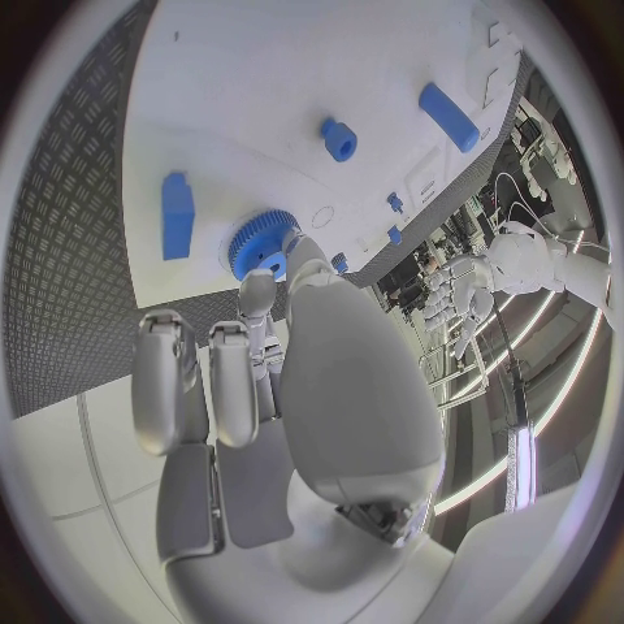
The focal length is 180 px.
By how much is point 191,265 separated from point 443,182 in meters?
0.36

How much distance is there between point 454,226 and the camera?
0.62m

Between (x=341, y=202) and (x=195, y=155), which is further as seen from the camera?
(x=341, y=202)

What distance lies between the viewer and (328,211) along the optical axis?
0.15 m

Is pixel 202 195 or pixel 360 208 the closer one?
pixel 202 195

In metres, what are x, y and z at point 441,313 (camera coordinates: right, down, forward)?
(0.256, 0.003, 0.277)

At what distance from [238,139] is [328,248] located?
0.16 meters

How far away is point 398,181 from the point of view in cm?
15.9

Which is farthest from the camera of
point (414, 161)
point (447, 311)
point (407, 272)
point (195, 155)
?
point (407, 272)

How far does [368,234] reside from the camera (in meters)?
0.24

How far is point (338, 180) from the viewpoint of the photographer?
0.12 metres

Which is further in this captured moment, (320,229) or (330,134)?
(320,229)

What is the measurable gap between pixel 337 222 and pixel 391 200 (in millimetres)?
78

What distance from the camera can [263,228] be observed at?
106 millimetres

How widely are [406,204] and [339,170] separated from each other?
0.17 m

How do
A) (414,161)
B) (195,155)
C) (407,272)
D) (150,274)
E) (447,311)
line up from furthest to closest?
(407,272) > (447,311) > (414,161) > (150,274) > (195,155)

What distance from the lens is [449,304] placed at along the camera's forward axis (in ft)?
0.90

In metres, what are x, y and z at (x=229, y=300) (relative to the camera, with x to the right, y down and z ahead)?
(-0.082, -0.009, 0.178)

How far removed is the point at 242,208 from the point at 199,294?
0.250ft

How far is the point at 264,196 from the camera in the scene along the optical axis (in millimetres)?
99

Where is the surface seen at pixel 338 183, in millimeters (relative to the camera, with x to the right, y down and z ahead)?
(25, -80, 122)

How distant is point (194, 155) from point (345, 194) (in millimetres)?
120

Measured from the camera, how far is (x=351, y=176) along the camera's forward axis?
12.0cm
